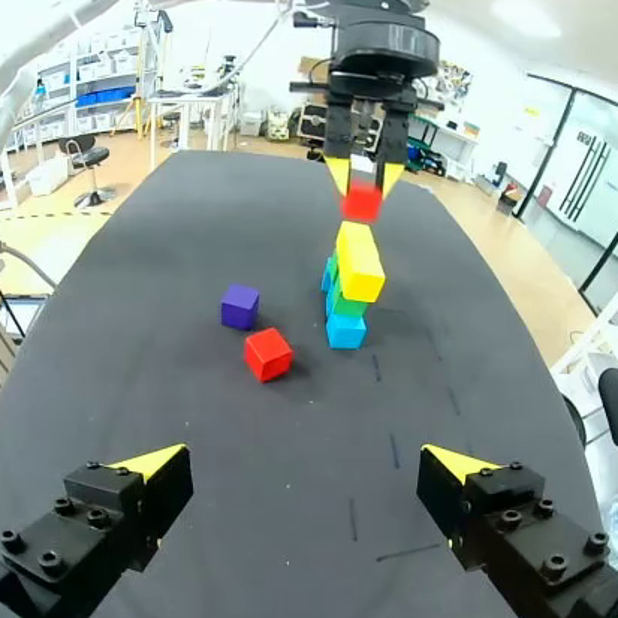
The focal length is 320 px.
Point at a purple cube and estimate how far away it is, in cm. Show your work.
Position in the image: (238, 306)
Opposite edges: (235, 328), (244, 285)
Span in pixels = sqrt((244 - 235)**2 + (328 - 285)**2) = 44 px
Physical span ~ 4.3 cm
Distance from the camera = focal length * physical span / span in pixels = 320 * 4.3 / 44 = 31.3 cm
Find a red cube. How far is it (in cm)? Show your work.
Position in the image: (268, 353)
Opposite edges: (257, 333), (279, 376)
Span in pixels = sqrt((279 - 257)**2 + (376 - 333)**2) = 48 px
Physical span ~ 4.2 cm
Distance from the camera = focal length * physical span / span in pixels = 320 * 4.2 / 48 = 28.0 cm
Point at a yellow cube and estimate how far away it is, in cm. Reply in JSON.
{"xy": [358, 256], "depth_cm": 27.6}
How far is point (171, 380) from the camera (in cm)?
25.5
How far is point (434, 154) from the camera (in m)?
3.671
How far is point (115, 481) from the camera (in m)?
0.062
